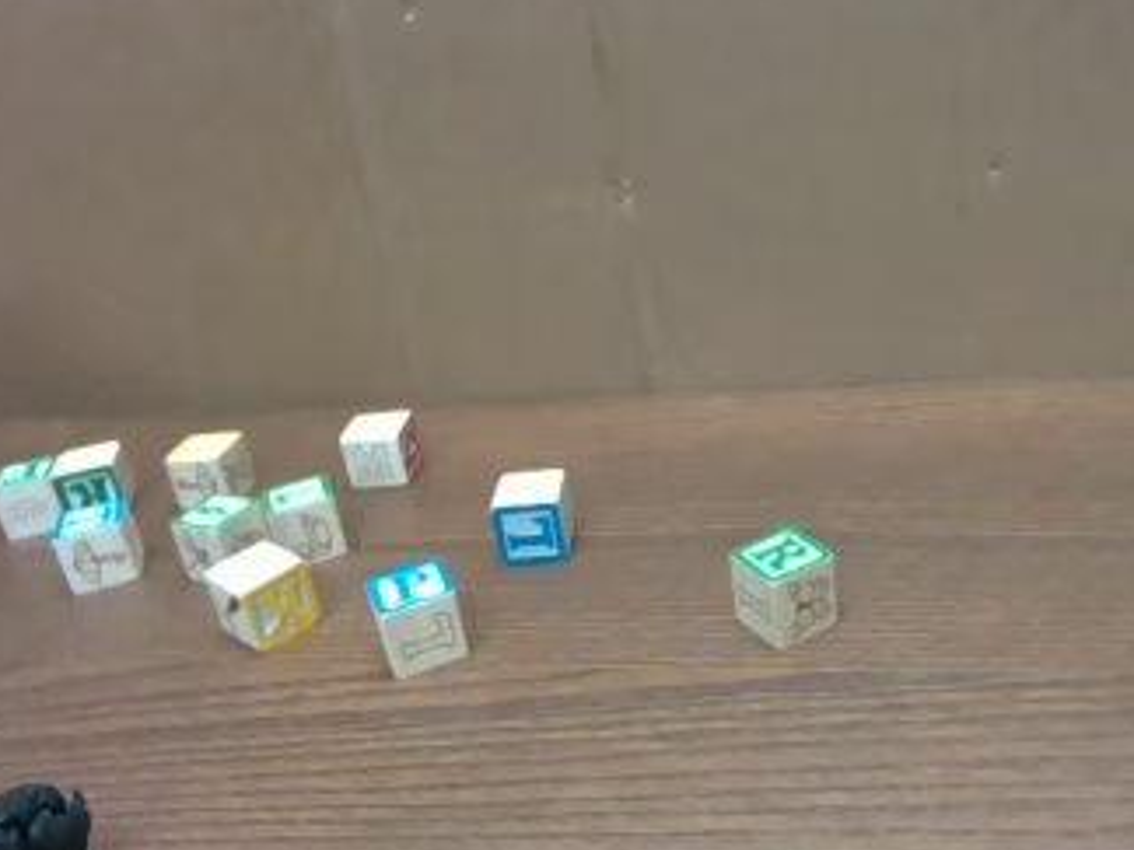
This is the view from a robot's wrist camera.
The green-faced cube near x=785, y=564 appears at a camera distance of 16.5 inches.
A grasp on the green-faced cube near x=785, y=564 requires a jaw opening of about 1.4 inches.
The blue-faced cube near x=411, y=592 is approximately 1.2 inches in width.
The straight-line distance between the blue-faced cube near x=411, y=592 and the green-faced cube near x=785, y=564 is 5.6 inches.
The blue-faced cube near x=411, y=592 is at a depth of 17.1 inches.
